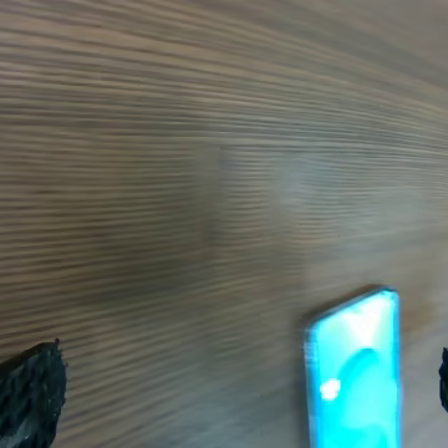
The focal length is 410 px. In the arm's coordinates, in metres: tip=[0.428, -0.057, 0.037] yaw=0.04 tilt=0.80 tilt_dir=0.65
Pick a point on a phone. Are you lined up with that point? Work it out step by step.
Phone: at (352, 361)
Going straight down, the gripper lands at: (156, 320)
Error right in the picture ≈ 0.102 m
Error up in the picture ≈ -0.037 m
Picture right, in the arm's axes = (cos(yaw), sin(yaw)) = (cos(0.04), sin(0.04)) = (0.999, 0.040)
Picture up, in the arm's axes = (-sin(yaw), cos(yaw)) = (-0.040, 0.999)
Move = error right × picture right + error up × picture up = 0.102 × (0.999, 0.040) + (-0.037) × (-0.040, 0.999) = (0.103, -0.033) m
Goal = tip + move = (0.428, -0.057) + (0.103, -0.033) = (0.531, -0.090) m
Distance to move = √(0.103² + (-0.033)²) = 0.108 m
Lined up (within 0.02 m)? 0.108 ≥ 0.02, so no
